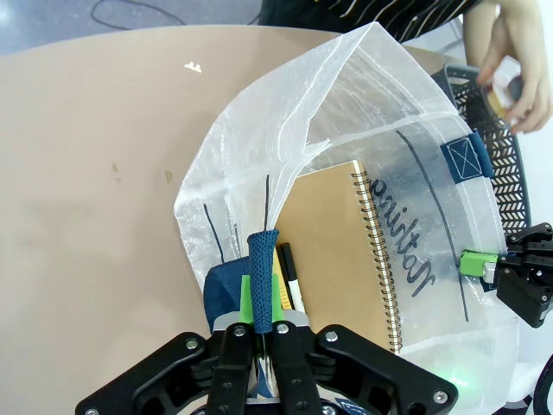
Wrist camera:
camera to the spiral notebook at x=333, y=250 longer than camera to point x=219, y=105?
No.
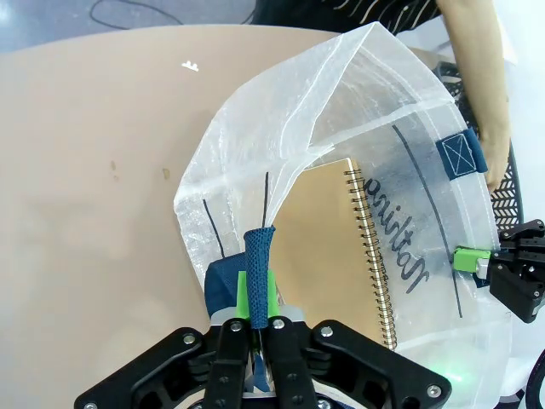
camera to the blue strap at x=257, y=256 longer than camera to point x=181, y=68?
No.
